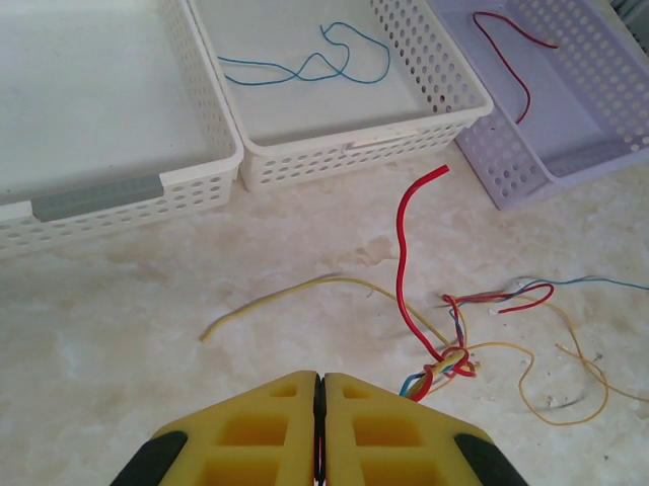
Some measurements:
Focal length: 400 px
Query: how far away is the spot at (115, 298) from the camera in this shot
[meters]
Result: Roughly 0.317m.
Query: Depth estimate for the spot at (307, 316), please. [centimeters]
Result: Roughly 34.6cm.
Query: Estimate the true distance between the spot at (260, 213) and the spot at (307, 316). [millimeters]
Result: Roughly 107mm.
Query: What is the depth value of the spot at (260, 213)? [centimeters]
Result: Roughly 37.6cm.
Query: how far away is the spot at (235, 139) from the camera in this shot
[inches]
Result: Roughly 11.9in.
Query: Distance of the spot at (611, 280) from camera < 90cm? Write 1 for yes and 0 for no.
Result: 1
